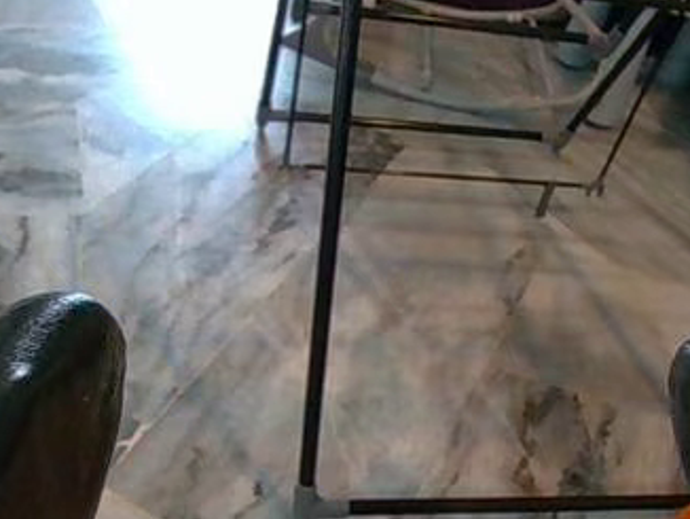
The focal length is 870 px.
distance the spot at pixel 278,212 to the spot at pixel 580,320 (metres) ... 0.5
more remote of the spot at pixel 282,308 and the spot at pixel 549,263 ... spot at pixel 549,263
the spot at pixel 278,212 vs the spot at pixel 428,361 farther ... spot at pixel 278,212
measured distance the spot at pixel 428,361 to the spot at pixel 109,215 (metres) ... 0.5
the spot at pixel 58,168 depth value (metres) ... 1.3
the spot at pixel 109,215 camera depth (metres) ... 1.3
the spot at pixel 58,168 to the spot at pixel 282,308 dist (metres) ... 0.4
